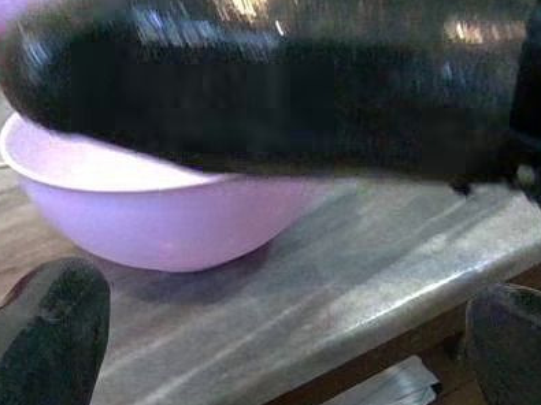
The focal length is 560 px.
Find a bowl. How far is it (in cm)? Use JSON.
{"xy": [137, 208], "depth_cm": 19.3}
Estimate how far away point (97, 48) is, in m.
0.067
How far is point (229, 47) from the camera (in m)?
0.065
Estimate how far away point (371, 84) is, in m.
0.065
